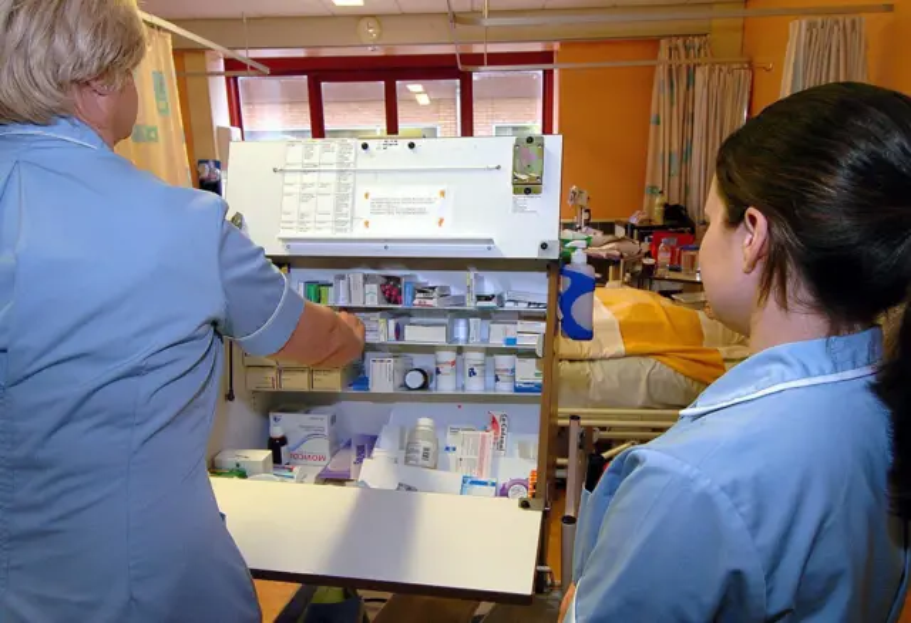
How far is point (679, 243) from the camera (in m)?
3.75
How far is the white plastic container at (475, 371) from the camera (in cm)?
157.3
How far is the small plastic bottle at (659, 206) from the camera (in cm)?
434.8
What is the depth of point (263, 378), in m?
1.61
